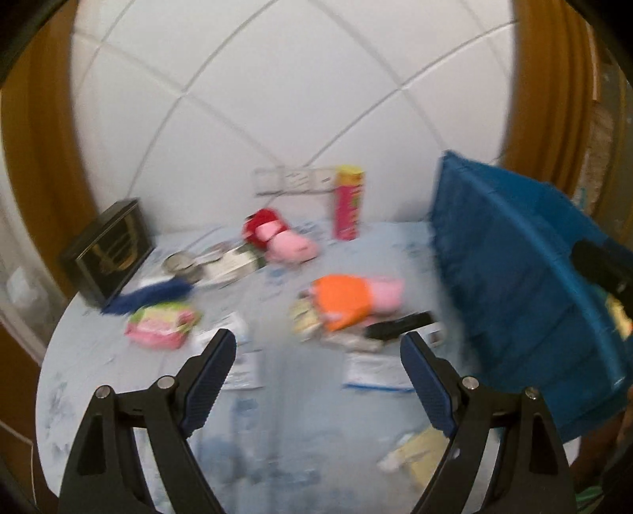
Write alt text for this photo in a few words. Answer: Open gripper facing a cluttered marble-patterned table
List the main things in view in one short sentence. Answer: There is a table with a black box, a pink and yellow canister, a blue bin, pink packets, an orange item and other small items, with sockets on the tiled wall behind.
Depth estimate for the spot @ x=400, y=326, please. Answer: ~16.9 inches
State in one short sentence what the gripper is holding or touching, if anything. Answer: The gripper's jaws are open and it isn't holding anything.
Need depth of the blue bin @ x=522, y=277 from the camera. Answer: ~9.2 inches
